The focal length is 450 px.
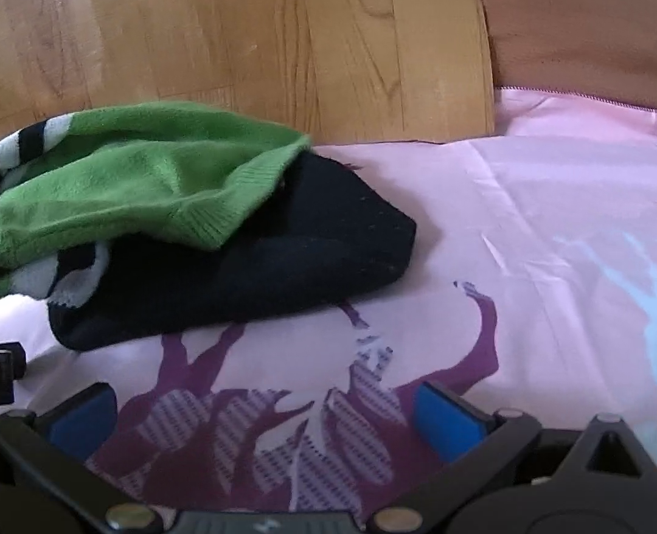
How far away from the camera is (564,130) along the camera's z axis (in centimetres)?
45.1

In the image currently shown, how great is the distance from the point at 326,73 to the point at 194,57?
151mm

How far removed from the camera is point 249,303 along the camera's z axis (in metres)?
0.21

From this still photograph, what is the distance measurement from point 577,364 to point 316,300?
12.8 centimetres

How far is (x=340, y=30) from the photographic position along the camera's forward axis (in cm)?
44.0

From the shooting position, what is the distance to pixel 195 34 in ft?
1.45

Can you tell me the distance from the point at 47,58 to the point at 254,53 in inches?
10.62

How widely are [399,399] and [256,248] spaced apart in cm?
10.5

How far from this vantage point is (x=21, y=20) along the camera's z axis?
16.16 inches

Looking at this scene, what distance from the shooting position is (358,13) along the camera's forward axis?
42.8 centimetres

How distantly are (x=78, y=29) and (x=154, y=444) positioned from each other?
0.51 m

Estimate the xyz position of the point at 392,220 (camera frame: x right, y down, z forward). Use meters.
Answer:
(0.037, -0.027, 0.256)

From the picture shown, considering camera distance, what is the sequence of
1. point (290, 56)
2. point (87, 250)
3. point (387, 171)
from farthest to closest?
point (290, 56), point (387, 171), point (87, 250)

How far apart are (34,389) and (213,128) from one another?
22.0 centimetres

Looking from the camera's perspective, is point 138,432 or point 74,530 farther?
point 138,432

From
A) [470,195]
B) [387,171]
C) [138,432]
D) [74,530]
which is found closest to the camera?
[74,530]

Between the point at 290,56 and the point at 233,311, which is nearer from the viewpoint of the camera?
the point at 233,311

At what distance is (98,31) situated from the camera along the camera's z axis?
43.0 centimetres

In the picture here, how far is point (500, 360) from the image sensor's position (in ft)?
0.60

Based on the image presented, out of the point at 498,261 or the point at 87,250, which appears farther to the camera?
the point at 498,261

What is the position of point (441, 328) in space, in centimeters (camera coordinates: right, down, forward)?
(5.3, 2.8, 20.5)

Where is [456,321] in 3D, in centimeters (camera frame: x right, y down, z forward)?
(6.1, 2.5, 20.7)

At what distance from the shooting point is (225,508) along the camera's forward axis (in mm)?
128
